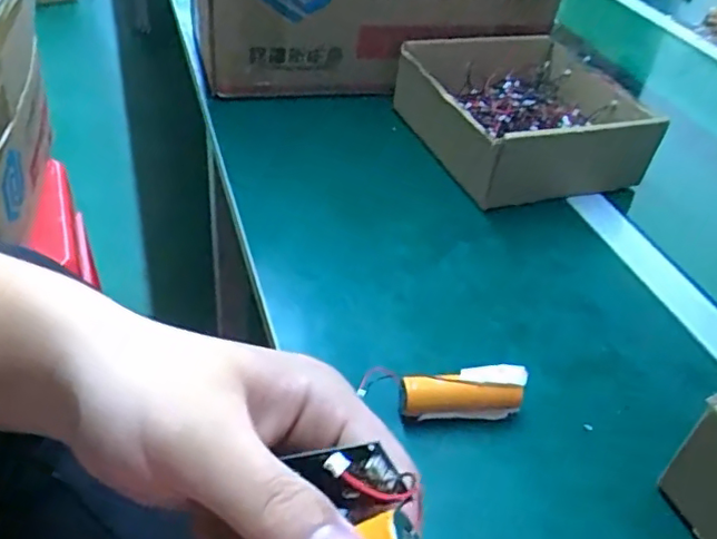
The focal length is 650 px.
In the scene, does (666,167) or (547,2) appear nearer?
(547,2)

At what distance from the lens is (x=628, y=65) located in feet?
4.158

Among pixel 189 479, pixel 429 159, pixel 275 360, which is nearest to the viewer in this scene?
pixel 189 479

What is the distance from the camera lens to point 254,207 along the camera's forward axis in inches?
28.73

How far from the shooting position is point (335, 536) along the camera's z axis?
174 millimetres

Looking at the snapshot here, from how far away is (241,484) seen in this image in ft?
0.594

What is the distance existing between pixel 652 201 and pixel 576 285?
3.613 ft

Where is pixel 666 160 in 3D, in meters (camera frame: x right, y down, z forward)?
(0.667, -0.235, 1.404)

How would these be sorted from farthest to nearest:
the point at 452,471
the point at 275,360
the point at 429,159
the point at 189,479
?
1. the point at 429,159
2. the point at 452,471
3. the point at 275,360
4. the point at 189,479

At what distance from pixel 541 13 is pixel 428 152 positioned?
21.8 centimetres

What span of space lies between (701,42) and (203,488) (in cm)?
115.9

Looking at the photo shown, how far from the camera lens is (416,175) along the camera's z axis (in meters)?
0.656

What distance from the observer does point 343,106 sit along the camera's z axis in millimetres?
716

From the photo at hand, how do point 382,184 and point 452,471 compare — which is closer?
point 452,471

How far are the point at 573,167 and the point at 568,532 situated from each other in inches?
13.11

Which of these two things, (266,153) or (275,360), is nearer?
(275,360)

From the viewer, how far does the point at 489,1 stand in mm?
683

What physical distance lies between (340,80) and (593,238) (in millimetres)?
321

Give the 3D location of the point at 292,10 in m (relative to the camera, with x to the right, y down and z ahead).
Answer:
(-0.065, -0.255, 0.638)

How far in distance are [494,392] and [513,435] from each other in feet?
0.100

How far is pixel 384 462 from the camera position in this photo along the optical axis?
19.2cm

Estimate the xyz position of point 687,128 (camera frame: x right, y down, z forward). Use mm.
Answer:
(647, -277, 1275)

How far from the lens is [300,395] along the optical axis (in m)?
0.216
